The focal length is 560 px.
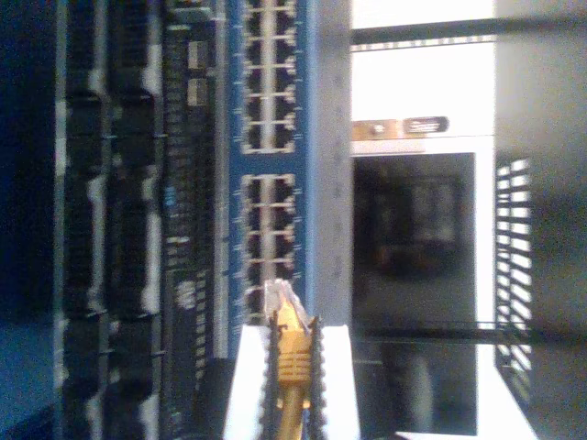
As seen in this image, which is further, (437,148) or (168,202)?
(437,148)

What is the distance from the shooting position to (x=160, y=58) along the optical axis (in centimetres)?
27.8

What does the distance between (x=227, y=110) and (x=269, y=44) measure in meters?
0.04

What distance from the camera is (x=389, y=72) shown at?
0.99 meters

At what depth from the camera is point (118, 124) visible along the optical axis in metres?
0.28

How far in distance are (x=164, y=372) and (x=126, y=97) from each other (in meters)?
0.14

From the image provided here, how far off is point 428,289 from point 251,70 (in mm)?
817

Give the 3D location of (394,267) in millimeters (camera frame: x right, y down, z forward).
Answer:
(175, 91, 1038)

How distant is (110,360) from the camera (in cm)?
28.4

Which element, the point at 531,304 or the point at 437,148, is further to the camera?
the point at 437,148

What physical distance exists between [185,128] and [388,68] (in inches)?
30.46

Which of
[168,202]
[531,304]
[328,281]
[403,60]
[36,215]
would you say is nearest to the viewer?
[168,202]

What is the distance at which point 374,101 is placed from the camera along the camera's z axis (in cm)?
100.2

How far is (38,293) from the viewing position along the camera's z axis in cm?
41.2

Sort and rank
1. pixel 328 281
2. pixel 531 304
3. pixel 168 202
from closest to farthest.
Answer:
pixel 168 202 < pixel 328 281 < pixel 531 304

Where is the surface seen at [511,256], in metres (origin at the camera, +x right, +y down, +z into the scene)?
(0.205, 0.037, 0.545)

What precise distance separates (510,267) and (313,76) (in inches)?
13.90

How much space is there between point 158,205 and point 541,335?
312 mm

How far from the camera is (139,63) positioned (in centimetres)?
27.8

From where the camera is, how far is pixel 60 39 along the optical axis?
0.29 meters

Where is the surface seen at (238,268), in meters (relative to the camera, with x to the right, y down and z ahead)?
(-0.031, 0.026, 0.285)

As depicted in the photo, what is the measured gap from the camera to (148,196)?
27.7cm
